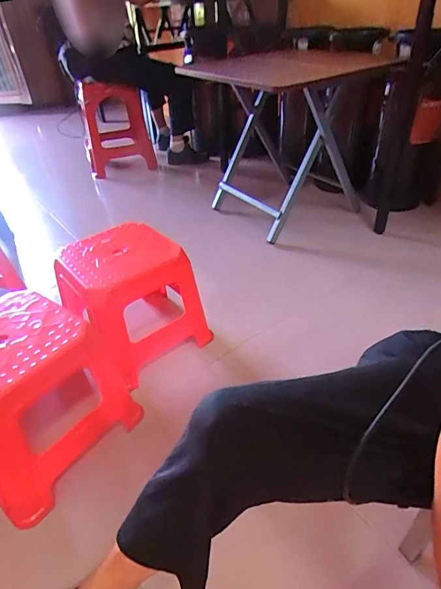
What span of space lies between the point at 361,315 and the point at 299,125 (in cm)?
117.9

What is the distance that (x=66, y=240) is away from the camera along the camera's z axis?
201.8 cm

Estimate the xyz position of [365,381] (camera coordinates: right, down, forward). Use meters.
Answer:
(0.144, 0.086, 0.388)

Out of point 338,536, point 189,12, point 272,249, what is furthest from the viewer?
point 189,12

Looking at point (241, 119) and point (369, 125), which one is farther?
point (241, 119)

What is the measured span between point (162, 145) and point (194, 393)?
6.552ft

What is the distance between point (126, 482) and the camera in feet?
2.792

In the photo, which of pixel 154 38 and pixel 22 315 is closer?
pixel 22 315

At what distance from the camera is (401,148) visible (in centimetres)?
144.4

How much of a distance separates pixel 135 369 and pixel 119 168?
5.151 ft

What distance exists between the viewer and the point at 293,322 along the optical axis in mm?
1077

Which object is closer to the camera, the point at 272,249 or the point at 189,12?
the point at 272,249

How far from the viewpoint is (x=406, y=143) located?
1431 millimetres

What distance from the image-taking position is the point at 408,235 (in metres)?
1.386

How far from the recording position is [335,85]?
1250 millimetres

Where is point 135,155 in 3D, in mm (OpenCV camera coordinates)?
(-470, -766, 2162)

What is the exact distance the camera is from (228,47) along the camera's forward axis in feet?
5.749

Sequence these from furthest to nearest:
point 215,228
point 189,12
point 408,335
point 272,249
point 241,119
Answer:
point 241,119
point 189,12
point 215,228
point 272,249
point 408,335

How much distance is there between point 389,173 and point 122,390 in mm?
1272

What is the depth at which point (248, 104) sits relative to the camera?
149.6 centimetres

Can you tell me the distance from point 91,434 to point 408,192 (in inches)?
54.34

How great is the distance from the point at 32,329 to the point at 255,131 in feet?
4.075

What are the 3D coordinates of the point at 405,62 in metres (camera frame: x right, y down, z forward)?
(0.561, -0.704, 1.189)
